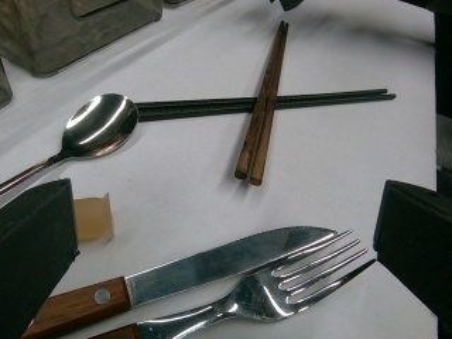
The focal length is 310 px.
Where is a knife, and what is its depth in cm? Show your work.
Pixel: (100, 300)
Endpoints: (172, 261), (181, 291)
Apparent size = sqrt((181 - 172)**2 + (291 - 261)**2) = 31 px
Real size ~ 1.3 cm
Distance = focal length * real size / apparent size = 310 * 1.3 / 31 = 13.0 cm
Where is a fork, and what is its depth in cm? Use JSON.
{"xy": [267, 298], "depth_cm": 13.1}
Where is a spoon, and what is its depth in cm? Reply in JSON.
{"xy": [99, 129], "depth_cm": 17.6}
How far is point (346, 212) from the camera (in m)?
0.18
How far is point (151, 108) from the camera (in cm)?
20.6
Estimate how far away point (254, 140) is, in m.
0.20
